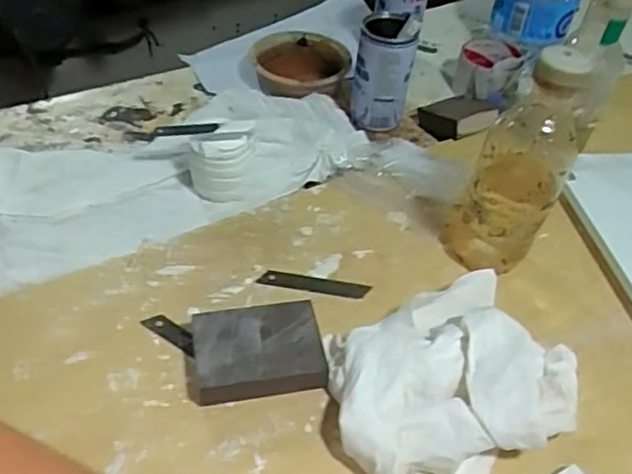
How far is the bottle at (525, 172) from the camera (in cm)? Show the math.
Edges: (575, 49), (473, 270)
Physical span ≈ 20.6 cm
Apparent span = √((575 − 473)² + (270 − 49)²) = 243 px
Focal length ≈ 630 px
Distance = focal length × physical span / apparent span = 630 × 20.6 / 243 = 53.4 cm
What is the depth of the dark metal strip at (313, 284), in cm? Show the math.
Edges: (261, 276), (367, 293)
Physical span ≈ 9.7 cm
Apparent span = √((367 − 261)² + (293 − 276)²) = 107 px
Distance = focal length × physical span / apparent span = 630 × 9.7 / 107 = 57.1 cm
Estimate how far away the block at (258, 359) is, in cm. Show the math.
Edges: (191, 361), (321, 341)
Physical span ≈ 10.3 cm
Apparent span = √((321 − 191)² + (361 − 341)²) = 132 px
Distance = focal length × physical span / apparent span = 630 × 10.3 / 132 = 49.2 cm
